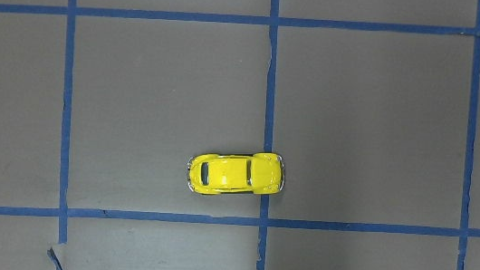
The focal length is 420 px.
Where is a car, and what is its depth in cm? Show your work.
Pixel: (215, 173)
Endpoints: (187, 174), (283, 172)
Span in the image = √((283 - 187)² + (174 - 172)²) = 96 px
Actual span ≈ 11.1 cm
Depth = focal length × actual span / span in the image = 420 × 11.1 / 96 = 48.6 cm
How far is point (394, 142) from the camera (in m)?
0.500
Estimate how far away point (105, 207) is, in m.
0.504
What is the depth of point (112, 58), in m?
0.496
